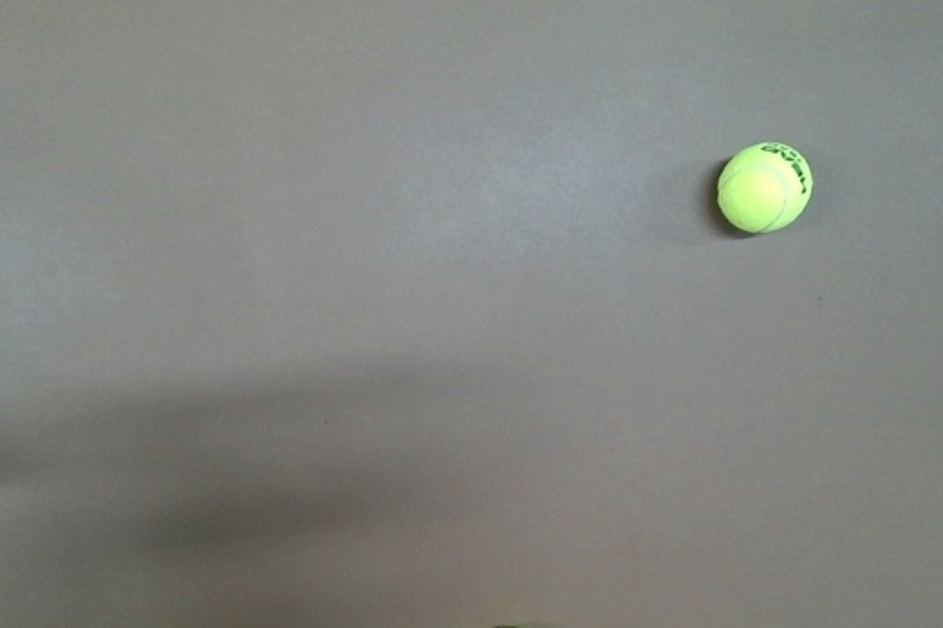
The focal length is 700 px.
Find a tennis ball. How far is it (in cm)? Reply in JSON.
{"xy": [765, 184], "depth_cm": 52.0}
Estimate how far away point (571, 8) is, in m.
0.550
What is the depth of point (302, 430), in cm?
61.6
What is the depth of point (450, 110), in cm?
56.5
